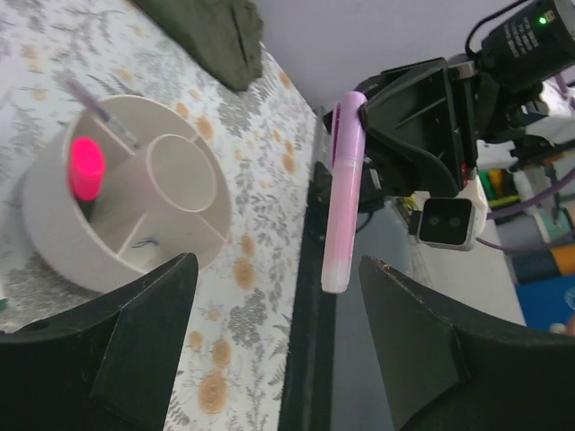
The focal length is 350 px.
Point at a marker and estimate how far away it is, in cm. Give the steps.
Location: (341, 193)
Edge pixels: (337, 292), (351, 92)
Span in pixels = sqrt((351 - 337)^2 + (292 - 92)^2) = 200 px
Real span ≈ 11.6 cm
Distance = focal length * real span / span in pixels = 350 * 11.6 / 200 = 20.3 cm
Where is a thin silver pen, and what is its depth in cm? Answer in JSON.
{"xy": [101, 109], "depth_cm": 24.2}
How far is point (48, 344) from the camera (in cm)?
5.5
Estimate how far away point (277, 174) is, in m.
0.600
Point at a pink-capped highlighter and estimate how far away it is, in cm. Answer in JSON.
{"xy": [85, 166], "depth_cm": 19.2}
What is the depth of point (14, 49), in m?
0.305
